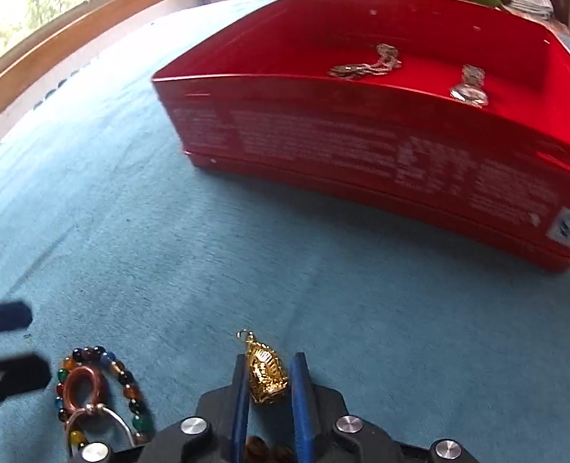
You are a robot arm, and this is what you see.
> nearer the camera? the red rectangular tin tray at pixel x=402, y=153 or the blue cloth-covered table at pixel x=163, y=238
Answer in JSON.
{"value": "red rectangular tin tray"}
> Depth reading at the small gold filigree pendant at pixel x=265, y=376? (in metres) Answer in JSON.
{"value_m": 0.111}
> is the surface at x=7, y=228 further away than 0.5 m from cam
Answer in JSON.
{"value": false}
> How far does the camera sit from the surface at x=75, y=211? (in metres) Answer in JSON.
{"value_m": 0.213}
